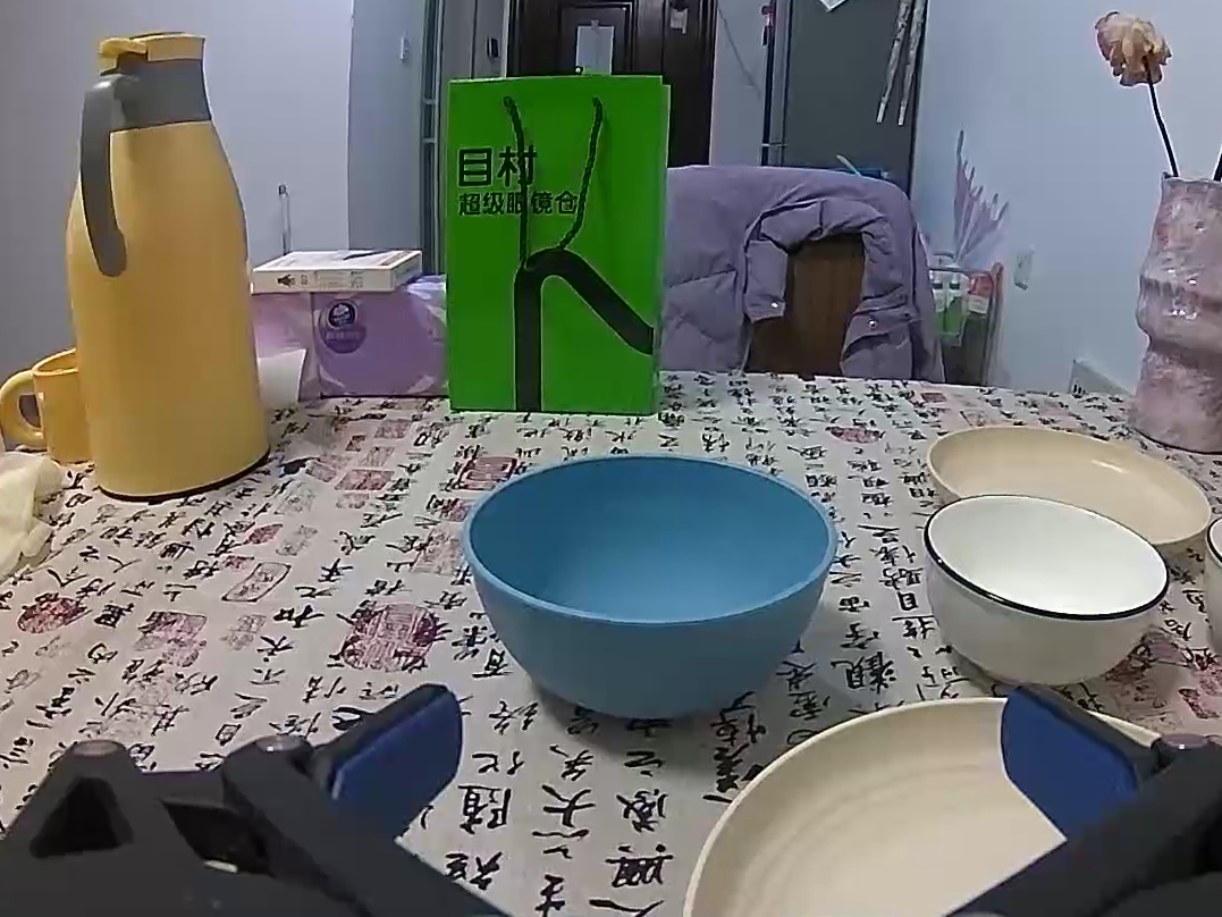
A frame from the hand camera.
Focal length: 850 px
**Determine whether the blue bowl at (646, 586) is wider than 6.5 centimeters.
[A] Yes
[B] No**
[A]

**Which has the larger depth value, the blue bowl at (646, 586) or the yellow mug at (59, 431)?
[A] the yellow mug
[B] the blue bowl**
[A]

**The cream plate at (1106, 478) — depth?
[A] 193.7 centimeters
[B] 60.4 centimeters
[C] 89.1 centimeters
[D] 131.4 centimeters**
[B]

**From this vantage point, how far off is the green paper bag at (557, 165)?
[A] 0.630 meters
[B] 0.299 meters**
[A]

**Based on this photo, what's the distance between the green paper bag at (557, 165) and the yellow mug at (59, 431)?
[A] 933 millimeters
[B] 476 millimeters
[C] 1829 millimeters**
[B]

